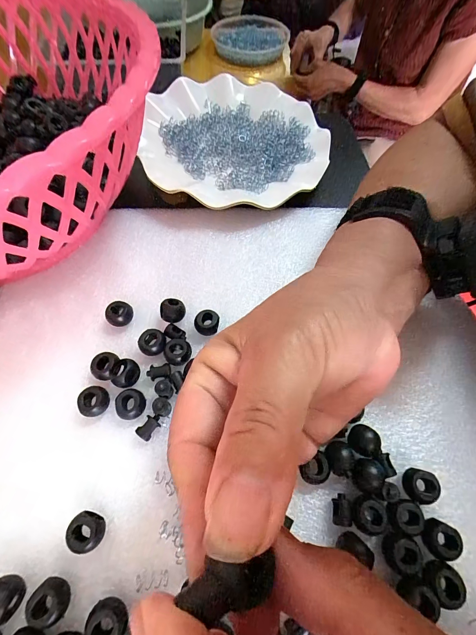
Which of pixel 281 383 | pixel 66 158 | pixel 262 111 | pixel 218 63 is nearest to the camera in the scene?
pixel 281 383

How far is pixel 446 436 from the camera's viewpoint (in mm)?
182

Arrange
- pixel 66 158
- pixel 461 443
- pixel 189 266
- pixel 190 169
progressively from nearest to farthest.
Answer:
pixel 66 158, pixel 461 443, pixel 189 266, pixel 190 169

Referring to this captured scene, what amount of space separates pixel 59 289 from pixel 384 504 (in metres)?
0.252

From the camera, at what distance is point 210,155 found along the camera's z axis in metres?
0.288

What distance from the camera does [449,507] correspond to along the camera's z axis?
166 millimetres

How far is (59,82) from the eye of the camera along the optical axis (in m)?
0.286

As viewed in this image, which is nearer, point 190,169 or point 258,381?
point 258,381

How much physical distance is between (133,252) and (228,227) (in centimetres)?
8.1

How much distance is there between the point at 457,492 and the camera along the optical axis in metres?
0.169

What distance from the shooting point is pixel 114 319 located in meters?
0.207

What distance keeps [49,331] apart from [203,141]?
0.222 metres

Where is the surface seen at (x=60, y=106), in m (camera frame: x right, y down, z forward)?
(-0.144, -0.171, 0.246)

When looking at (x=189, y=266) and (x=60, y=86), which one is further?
(x=60, y=86)

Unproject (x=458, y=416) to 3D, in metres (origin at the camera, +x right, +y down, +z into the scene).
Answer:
(0.137, 0.061, 0.188)

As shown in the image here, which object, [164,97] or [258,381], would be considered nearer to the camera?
[258,381]

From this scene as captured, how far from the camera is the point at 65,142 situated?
0.142 m

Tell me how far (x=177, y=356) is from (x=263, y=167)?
200mm

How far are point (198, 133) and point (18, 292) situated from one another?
0.724 feet

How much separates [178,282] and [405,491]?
197mm

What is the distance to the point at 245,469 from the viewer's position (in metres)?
0.079

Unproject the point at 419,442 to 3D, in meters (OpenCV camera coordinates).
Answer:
(0.109, 0.075, 0.181)

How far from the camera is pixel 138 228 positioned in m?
0.254
